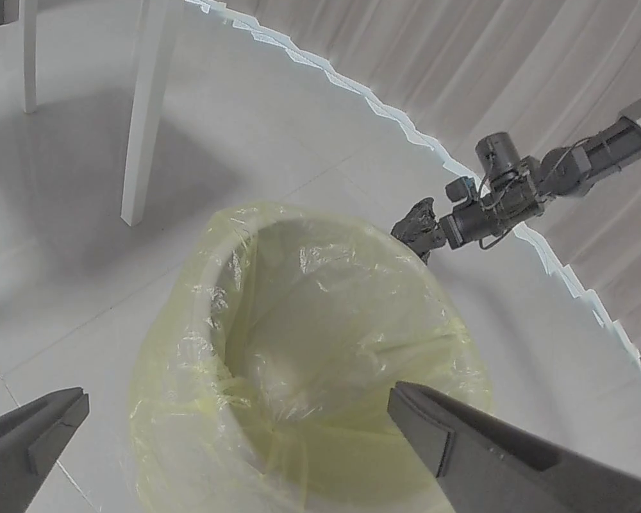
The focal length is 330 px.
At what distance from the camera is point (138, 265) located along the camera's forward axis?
420mm

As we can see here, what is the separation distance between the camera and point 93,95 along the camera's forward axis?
57.6 cm

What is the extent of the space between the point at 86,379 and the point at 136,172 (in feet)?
0.881

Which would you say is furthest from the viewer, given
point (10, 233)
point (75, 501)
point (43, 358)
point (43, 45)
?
point (43, 45)

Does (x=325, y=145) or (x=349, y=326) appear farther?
(x=325, y=145)

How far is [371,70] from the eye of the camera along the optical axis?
1.319m

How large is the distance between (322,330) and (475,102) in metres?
1.225

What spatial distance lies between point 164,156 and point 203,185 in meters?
0.103

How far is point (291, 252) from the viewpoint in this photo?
0.294 m

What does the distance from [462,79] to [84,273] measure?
1362mm

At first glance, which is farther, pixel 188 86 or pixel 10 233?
pixel 188 86

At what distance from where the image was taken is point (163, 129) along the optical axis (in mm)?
625

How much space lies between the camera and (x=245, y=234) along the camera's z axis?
0.232 m

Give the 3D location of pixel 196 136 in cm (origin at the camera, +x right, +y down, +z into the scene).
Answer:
(-26.3, -26.4, 66.0)

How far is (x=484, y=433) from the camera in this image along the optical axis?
0.219 feet

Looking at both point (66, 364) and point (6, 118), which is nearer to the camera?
point (66, 364)

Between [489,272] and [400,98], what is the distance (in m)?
0.805

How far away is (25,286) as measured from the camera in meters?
0.312

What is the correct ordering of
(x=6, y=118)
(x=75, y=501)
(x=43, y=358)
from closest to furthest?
(x=75, y=501), (x=43, y=358), (x=6, y=118)

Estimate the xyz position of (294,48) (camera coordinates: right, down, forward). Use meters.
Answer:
(-0.078, -0.954, 1.372)

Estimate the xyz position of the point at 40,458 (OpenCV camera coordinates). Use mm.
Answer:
(-64, 53, 55)

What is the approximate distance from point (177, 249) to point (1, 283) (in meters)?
0.258

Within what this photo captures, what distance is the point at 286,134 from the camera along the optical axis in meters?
0.841
